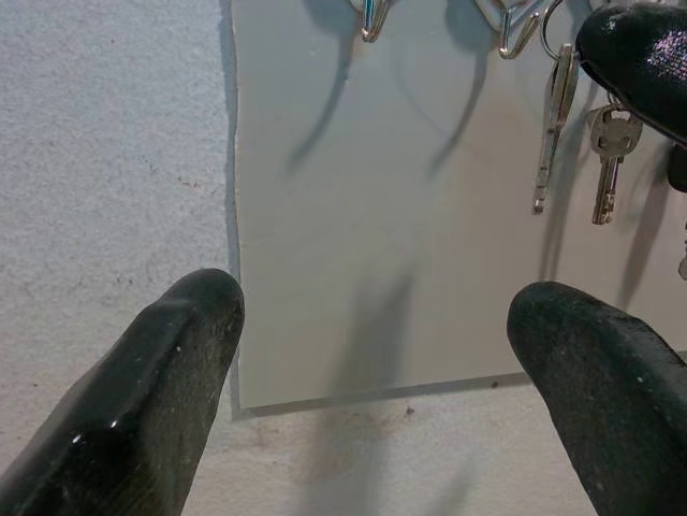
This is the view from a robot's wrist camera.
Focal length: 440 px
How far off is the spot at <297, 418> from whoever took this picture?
21.7 cm.
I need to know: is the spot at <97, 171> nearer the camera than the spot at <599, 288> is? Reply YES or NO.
YES.
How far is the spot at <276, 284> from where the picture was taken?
19.1 cm.
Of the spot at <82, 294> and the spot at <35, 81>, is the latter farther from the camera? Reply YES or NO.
NO.
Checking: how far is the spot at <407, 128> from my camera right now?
18.4 cm.
